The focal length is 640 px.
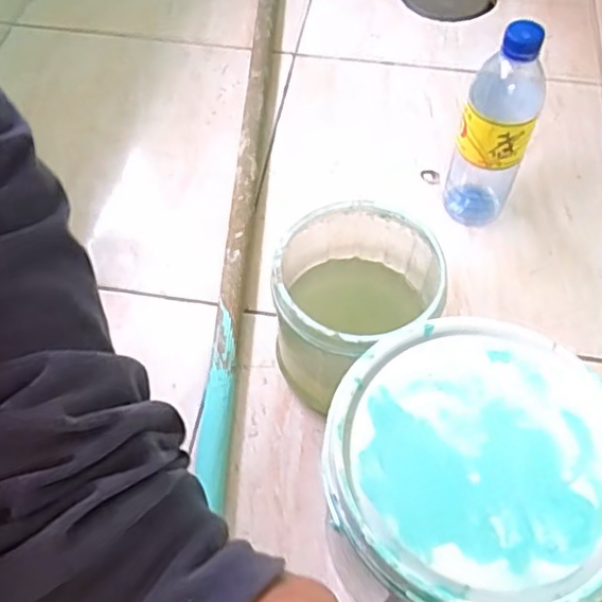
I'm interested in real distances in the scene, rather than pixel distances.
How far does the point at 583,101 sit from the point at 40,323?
779mm

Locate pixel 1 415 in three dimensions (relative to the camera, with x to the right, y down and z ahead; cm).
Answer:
(-8.7, 3.4, 18.6)

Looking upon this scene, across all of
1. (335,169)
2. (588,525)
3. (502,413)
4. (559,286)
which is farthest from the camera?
(335,169)

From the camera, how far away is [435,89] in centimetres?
83.4

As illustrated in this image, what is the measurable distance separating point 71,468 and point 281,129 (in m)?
0.651

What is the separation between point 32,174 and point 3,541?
11.8 cm

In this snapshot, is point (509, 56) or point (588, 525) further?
point (509, 56)

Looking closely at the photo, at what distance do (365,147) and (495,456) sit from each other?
1.591 ft

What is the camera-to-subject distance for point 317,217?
0.542 m

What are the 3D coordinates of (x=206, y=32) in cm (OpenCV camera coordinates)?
(-13.1, -37.1, 88.4)

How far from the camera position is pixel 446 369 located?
1.302ft

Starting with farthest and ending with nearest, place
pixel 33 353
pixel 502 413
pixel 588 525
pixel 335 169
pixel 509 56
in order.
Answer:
pixel 335 169 > pixel 509 56 > pixel 502 413 > pixel 588 525 > pixel 33 353

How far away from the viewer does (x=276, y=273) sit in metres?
0.490

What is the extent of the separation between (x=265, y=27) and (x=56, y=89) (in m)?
0.288

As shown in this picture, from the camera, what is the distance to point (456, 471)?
0.363 m

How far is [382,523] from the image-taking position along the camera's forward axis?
34.8cm

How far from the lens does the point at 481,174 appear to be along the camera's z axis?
0.726m

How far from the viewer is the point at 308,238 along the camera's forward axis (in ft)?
1.845

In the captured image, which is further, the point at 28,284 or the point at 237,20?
the point at 237,20

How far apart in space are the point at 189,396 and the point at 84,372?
390 millimetres

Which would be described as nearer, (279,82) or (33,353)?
(33,353)

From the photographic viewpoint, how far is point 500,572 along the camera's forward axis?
13.17 inches

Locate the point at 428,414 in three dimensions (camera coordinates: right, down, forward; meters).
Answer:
(0.076, 0.068, 0.381)
